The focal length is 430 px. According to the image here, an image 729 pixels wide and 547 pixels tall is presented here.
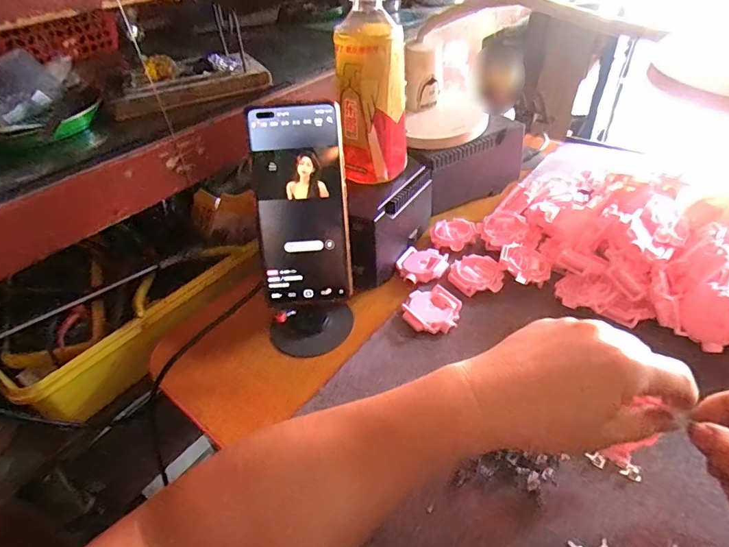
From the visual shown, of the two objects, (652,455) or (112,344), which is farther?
(112,344)

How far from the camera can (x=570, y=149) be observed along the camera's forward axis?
2.198 ft

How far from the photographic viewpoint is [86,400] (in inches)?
16.60

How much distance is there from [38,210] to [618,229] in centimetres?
48.0

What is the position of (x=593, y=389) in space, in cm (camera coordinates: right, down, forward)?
(12.2, 6.2, 22.7)

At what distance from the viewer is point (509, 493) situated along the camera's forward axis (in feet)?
0.944

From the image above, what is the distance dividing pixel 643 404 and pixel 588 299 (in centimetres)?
15.3

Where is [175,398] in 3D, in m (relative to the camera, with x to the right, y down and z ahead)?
(-0.163, 0.108, 0.370)

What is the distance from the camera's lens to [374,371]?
37.5cm

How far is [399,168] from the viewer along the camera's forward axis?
466 millimetres

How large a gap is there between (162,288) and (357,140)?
10.66 inches

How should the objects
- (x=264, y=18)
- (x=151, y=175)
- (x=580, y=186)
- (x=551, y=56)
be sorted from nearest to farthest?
(x=151, y=175) < (x=580, y=186) < (x=264, y=18) < (x=551, y=56)

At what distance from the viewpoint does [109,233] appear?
0.455 m

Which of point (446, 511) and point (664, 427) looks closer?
point (664, 427)

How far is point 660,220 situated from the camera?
1.305 feet

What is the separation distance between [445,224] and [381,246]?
125 millimetres

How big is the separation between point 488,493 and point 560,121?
1018 mm

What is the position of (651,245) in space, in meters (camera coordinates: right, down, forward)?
(0.257, -0.025, 0.382)

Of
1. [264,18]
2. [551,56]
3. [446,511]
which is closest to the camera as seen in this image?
[446,511]

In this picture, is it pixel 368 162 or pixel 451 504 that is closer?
pixel 451 504

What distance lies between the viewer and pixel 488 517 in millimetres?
278

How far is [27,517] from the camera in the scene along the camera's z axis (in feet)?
1.487

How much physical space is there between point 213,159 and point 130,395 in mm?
272
